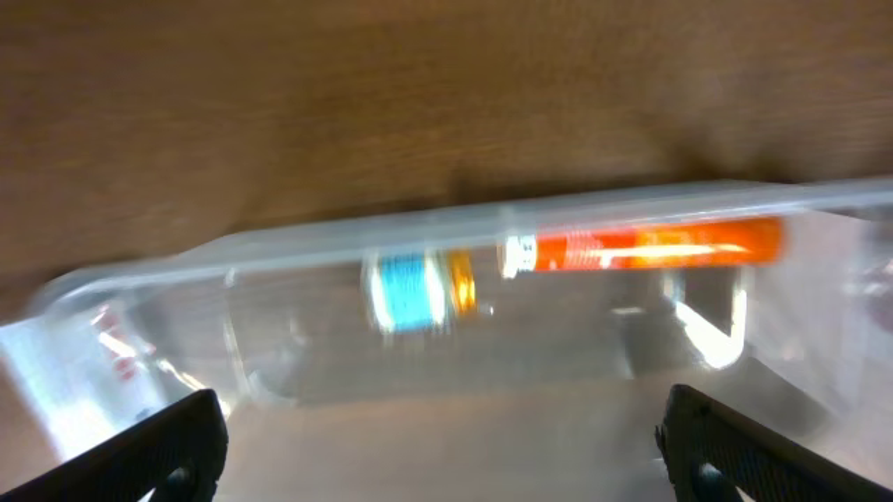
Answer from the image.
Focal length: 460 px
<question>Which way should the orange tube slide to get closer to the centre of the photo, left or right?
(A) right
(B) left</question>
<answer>(B)</answer>
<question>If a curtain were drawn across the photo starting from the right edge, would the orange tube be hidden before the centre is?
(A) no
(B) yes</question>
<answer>(B)</answer>
